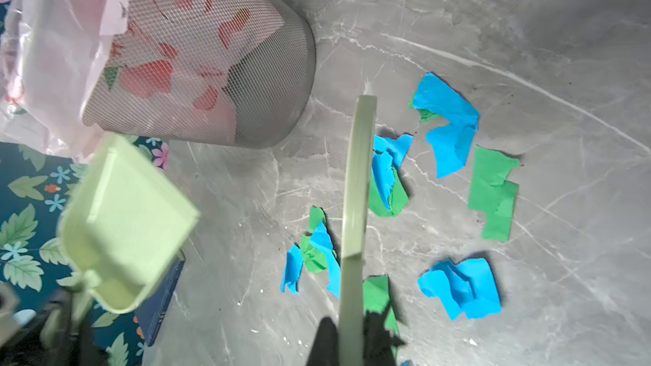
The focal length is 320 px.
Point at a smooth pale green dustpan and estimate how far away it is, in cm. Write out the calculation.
Location: (127, 222)
Opposite edges: (86, 288), (157, 168)
Size in the image = √((157 - 86)² + (288 - 168)²) = 139 px
Real size ≈ 12.6 cm
Depth = focal length · real size / size in the image = 320 · 12.6 / 139 = 29.0 cm
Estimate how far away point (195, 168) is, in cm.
62.0
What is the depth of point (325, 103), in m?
0.42
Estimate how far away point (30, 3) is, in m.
0.21
